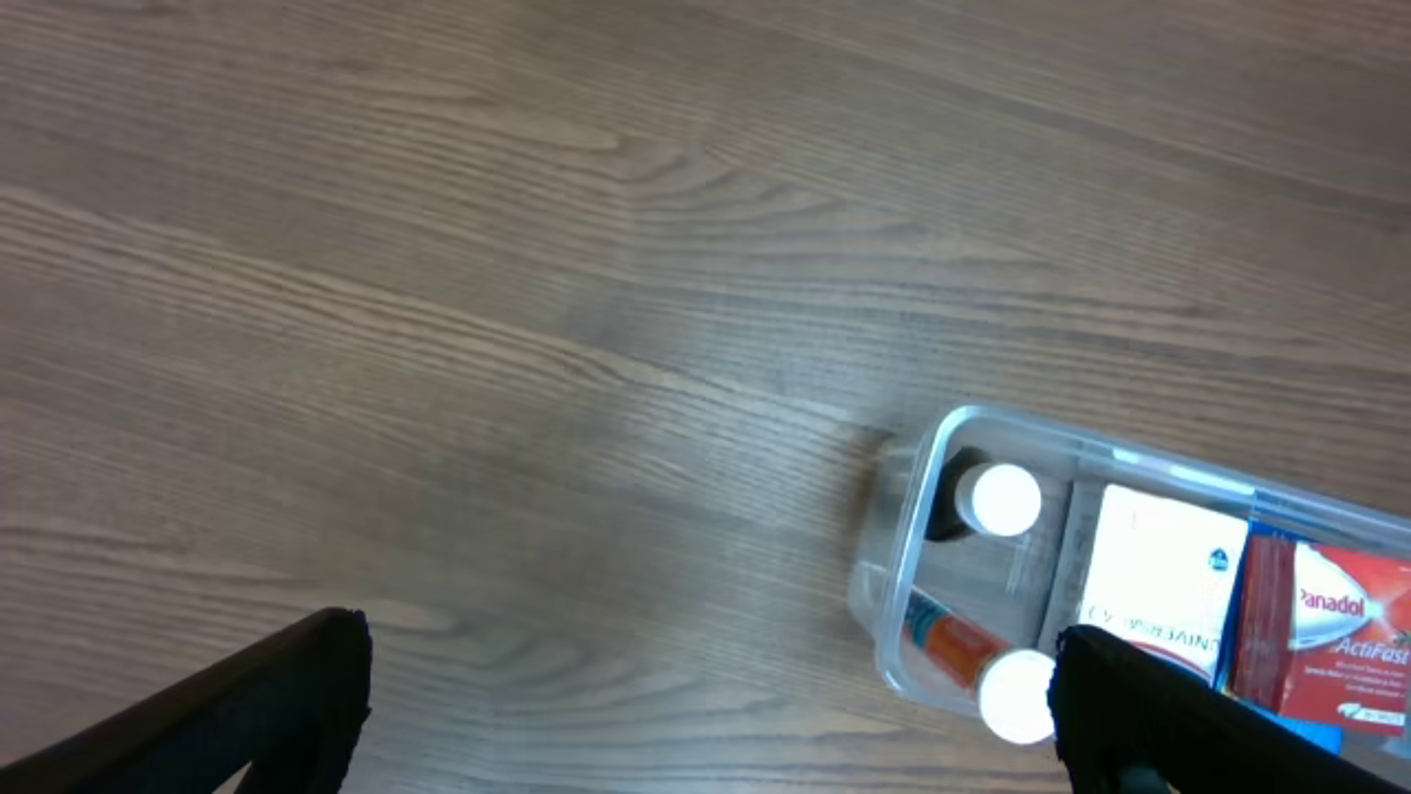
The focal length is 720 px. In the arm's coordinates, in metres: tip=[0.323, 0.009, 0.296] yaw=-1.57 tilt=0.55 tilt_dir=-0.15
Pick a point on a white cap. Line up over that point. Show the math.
White cap: pixel (1010, 693)
Where the gripper would land: (655, 504)
Offset right in the image ~ 0.130 m
Offset up in the image ~ -0.060 m
Image right, in the arm's axes = (cos(yaw), sin(yaw)) = (cos(-1.57), sin(-1.57)) = (0.001, -1.000)
Image up, in the arm's axes = (-sin(yaw), cos(yaw)) = (1.000, 0.001)
Move = offset right * image right + offset up * image up = 0.130 * (0.001, -1.000) + (-0.060) * (1.000, 0.001) = (-0.060, -0.130) m
Goal = tip + move = (0.323, 0.009) + (-0.060, -0.130) = (0.263, -0.121) m
Distance to move = sqrt((-0.060)**2 + (-0.130)**2) = 0.143 m
Lined up already (within 0.02 m)? 0.143 >= 0.02, so no
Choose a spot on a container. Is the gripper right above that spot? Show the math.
Container: pixel (1006, 581)
Where the gripper would land: (655, 504)
Offset right in the image ~ 0.202 m
Offset up in the image ~ -0.042 m
Image right, in the arm's axes = (cos(yaw), sin(yaw)) = (cos(-1.57), sin(-1.57)) = (0.001, -1.000)
Image up, in the arm's axes = (-sin(yaw), cos(yaw)) = (1.000, 0.001)
Move = offset right * image right + offset up * image up = 0.202 * (0.001, -1.000) + (-0.042) * (1.000, 0.001) = (-0.042, -0.202) m
Goal = tip + move = (0.323, 0.009) + (-0.042, -0.202) = (0.281, -0.193) m
Distance to move = sqrt((-0.042)**2 + (-0.202)**2) = 0.206 m
Lined up (within 0.02 m)? 0.206 >= 0.02, so no
